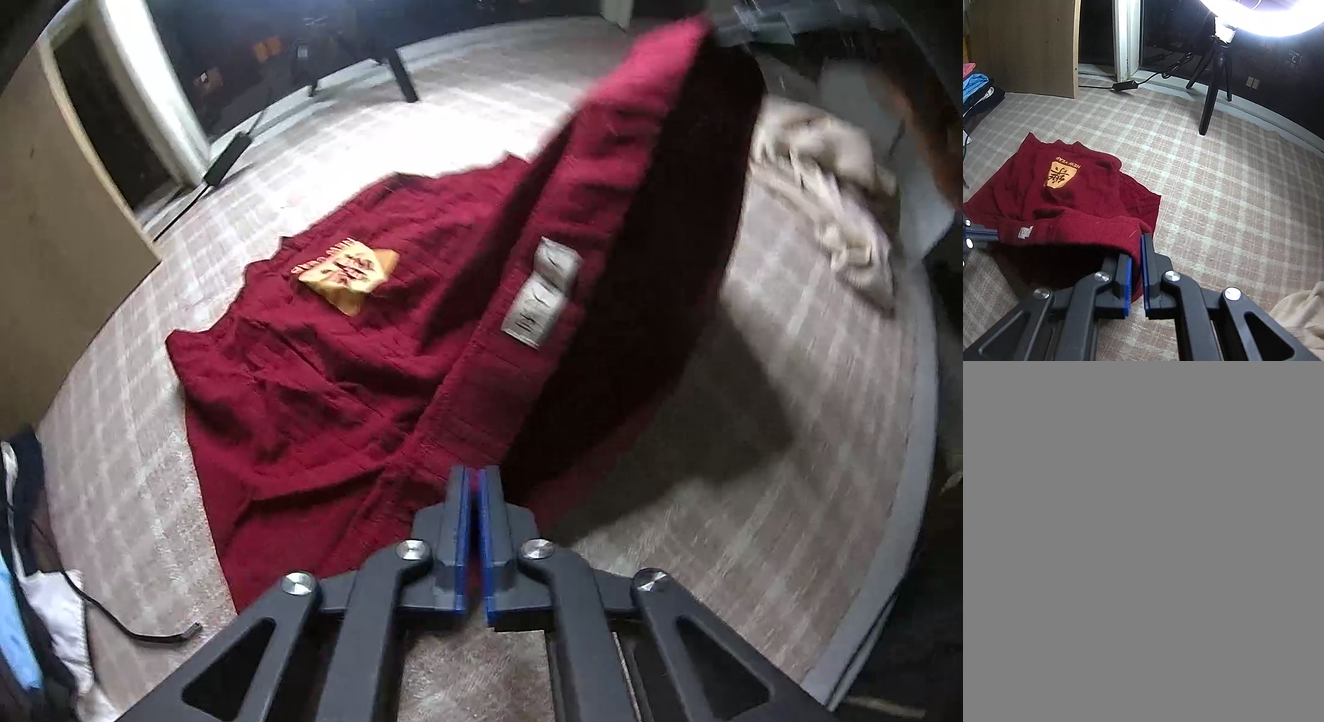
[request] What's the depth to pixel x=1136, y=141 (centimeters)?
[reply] Around 37.6 cm.
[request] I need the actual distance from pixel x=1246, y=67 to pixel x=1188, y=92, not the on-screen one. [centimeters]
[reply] Around 18.1 cm.
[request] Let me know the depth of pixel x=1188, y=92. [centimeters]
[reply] Around 48.8 cm.
